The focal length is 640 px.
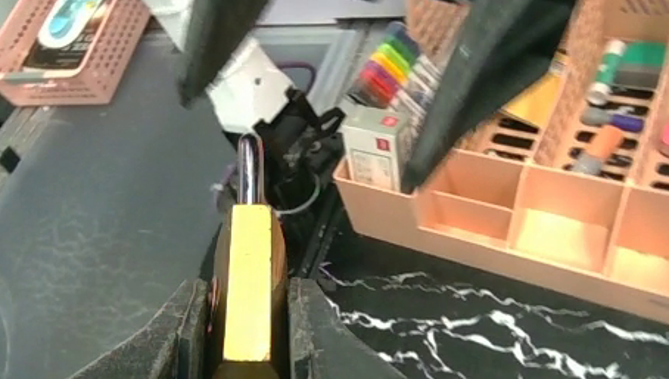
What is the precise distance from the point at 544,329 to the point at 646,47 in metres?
0.34

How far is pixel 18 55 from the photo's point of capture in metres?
0.96

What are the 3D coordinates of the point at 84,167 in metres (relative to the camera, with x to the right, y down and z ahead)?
(-0.343, -0.030, 0.852)

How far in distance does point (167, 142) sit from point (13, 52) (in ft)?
1.10

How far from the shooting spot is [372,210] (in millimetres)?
622

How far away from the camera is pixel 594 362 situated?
0.53 m

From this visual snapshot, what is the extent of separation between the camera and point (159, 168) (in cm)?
81.1

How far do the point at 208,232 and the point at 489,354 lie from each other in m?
0.34

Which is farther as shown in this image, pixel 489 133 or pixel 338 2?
pixel 338 2

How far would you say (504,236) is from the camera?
592mm

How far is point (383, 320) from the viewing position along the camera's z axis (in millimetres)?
599

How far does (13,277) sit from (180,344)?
29.78 inches

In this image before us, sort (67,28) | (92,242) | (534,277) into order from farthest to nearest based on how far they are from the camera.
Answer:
(67,28), (92,242), (534,277)

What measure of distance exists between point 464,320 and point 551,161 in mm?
187

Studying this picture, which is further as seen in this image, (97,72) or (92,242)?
(97,72)

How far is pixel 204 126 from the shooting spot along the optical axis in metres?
0.84

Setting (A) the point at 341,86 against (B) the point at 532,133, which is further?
(A) the point at 341,86

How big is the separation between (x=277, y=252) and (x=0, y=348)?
0.69m

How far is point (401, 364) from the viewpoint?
56.7 centimetres

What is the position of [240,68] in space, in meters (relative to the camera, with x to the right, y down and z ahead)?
(-0.082, -0.104, 0.551)

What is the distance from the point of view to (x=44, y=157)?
0.89 m

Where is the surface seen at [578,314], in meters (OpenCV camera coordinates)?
(0.208, 0.108, 0.560)

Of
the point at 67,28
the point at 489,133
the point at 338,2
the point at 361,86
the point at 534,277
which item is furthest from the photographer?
the point at 67,28
